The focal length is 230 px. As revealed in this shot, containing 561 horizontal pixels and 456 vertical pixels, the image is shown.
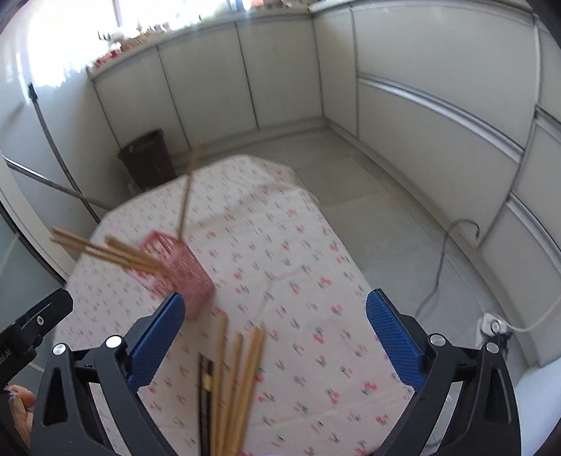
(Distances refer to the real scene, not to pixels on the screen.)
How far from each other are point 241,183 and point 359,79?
703mm

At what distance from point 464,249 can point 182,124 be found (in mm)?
1368

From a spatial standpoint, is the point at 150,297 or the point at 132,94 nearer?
the point at 150,297

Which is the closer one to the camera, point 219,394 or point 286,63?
point 219,394

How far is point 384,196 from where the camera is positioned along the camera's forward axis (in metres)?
0.80

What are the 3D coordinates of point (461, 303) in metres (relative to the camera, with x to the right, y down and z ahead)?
(0.503, 0.205, 0.450)

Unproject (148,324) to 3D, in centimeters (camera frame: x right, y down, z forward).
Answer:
(-5.2, 3.9, 7.4)

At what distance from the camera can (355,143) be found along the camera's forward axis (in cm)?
107.5

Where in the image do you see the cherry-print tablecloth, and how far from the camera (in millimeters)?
[298, 264], 328 millimeters

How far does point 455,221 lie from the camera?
1.749 ft

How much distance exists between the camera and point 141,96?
85.8 centimetres

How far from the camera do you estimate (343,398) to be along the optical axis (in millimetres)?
188

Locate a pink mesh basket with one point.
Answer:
(183, 277)

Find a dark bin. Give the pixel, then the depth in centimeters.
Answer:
(147, 161), 86.5 centimeters

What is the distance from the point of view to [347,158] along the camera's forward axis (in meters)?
1.02

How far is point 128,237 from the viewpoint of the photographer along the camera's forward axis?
0.43 meters

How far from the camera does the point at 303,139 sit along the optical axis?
1240 mm

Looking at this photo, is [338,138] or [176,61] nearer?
[176,61]

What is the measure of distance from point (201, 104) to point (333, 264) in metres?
1.09

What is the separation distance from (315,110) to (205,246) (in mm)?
1145
